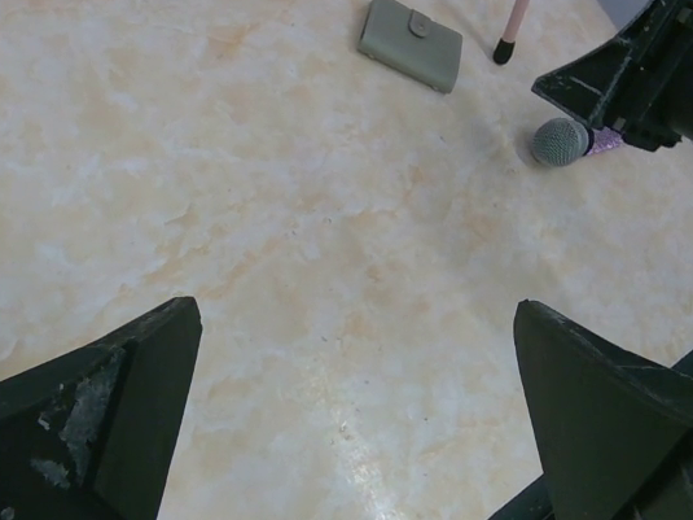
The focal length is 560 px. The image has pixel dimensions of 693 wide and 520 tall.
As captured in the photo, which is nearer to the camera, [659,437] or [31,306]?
[659,437]

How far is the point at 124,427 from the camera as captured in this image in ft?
0.341

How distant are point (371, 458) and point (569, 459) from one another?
0.322m

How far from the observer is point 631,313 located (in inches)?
22.12

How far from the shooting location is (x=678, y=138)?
1.400 feet

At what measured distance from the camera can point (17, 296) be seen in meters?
0.363

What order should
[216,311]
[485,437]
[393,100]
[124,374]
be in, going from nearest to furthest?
1. [124,374]
2. [216,311]
3. [485,437]
4. [393,100]

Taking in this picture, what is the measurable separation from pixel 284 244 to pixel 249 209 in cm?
3.9

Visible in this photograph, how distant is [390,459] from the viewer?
418mm

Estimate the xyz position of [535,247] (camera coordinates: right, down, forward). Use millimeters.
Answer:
(184, -13, 543)

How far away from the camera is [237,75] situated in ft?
1.588

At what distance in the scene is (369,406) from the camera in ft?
1.397

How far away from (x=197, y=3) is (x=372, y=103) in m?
0.182

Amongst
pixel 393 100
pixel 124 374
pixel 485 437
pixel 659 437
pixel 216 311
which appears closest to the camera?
pixel 659 437

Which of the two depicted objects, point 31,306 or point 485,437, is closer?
point 31,306

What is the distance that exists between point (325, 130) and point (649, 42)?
261 mm

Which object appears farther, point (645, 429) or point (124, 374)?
point (124, 374)

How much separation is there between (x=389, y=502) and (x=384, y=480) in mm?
15

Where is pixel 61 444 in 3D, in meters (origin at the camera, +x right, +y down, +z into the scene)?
(-0.042, 0.027, 0.082)

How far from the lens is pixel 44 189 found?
1.285 ft

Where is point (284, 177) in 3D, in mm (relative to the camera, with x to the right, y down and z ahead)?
(-52, -69, 467)

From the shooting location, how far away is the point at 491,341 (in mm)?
487
